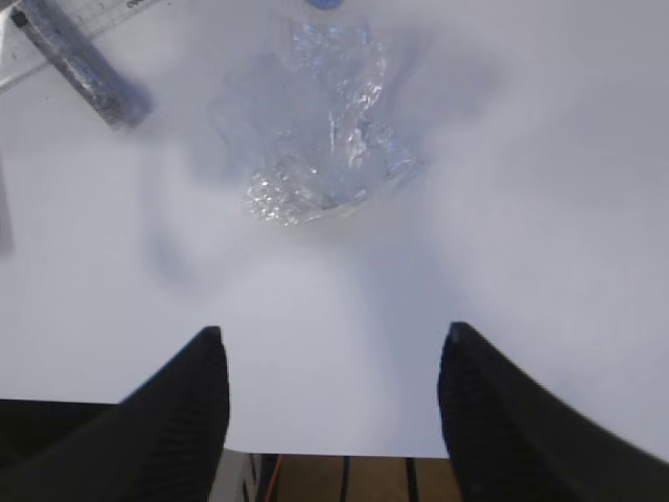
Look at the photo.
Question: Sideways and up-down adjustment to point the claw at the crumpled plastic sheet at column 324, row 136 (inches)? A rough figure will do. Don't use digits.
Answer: Left: zero inches / up: one inch.

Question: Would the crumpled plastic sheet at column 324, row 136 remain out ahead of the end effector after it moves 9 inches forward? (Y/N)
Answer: N.

